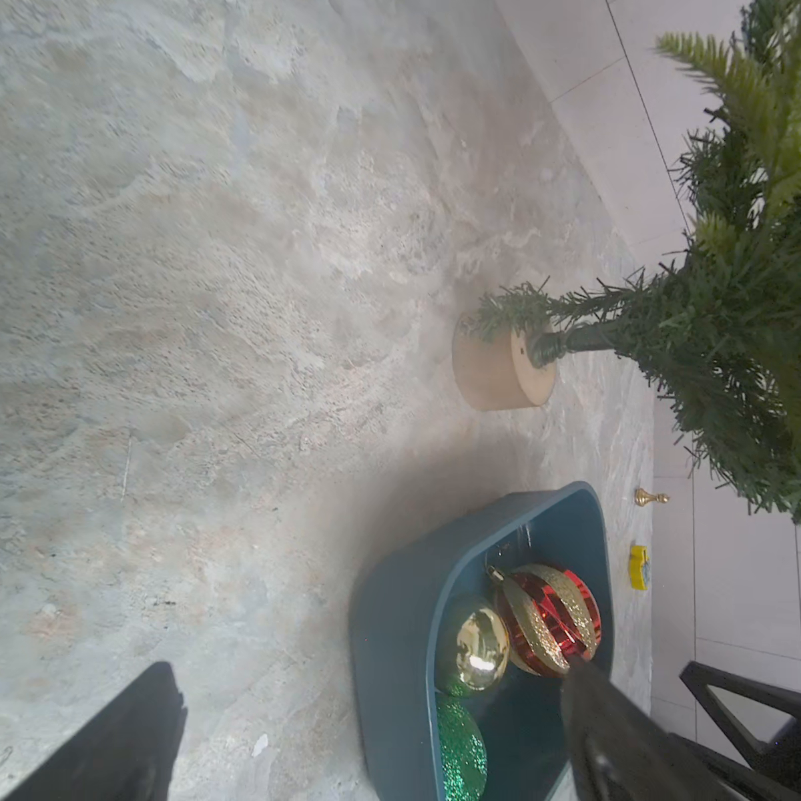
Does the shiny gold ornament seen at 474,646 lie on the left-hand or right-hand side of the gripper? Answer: Right.
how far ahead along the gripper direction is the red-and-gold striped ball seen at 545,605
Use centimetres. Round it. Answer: 16 centimetres.
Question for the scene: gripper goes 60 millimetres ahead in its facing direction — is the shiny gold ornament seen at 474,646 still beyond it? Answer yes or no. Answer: Yes.
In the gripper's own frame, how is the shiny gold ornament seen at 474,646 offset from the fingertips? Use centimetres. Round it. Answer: 6 centimetres to the right, 14 centimetres down, 11 centimetres forward.
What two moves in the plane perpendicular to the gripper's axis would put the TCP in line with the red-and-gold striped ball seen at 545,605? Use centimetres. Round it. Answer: 12 centimetres to the right, 15 centimetres down.
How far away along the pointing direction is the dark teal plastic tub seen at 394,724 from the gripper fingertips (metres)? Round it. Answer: 0.07 metres.
